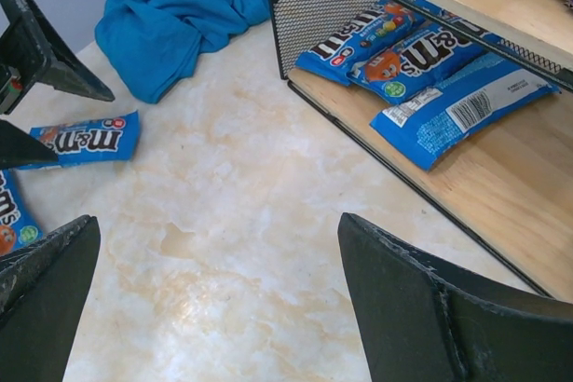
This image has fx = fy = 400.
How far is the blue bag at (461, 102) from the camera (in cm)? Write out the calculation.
Real size ~ 4.6 cm
Edge pixels: (447, 79), (478, 129)
Size in pixels = sqrt((478 - 447)**2 + (129 - 79)**2) = 59 px
Depth = focal length * real size / size in pixels = 400 * 4.6 / 59 = 31.2 cm
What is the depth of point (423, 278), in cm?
8.8
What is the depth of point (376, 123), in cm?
33.8
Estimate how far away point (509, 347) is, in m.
0.06
